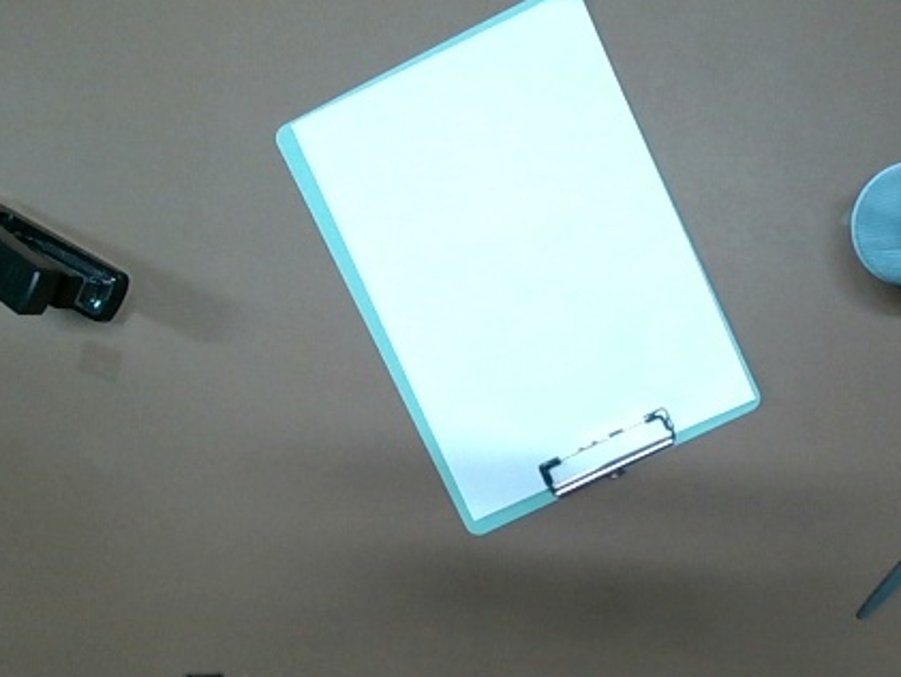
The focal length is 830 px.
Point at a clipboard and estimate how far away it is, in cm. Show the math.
Location: (486, 193)
Endpoints: (421, 54), (624, 465)
Size in the image = √((624 − 421)² + (465 − 54)²) = 458 px
True size ≈ 30.6 cm
Depth = focal length × true size / size in the image = 830 × 30.6 / 458 = 55.5 cm
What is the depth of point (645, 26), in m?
0.540
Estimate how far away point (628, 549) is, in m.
0.578
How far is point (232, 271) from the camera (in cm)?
57.0
